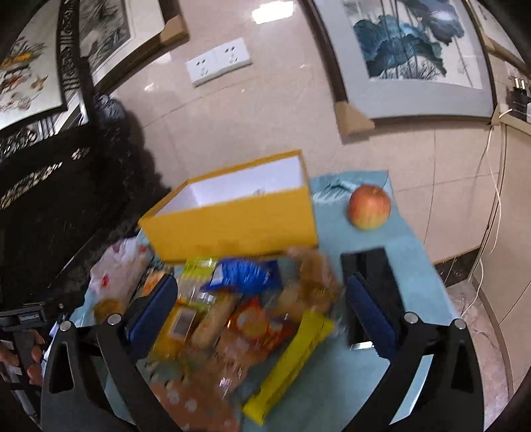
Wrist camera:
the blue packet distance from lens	26.8 cm.
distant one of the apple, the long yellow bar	The apple.
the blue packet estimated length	9.6 cm.
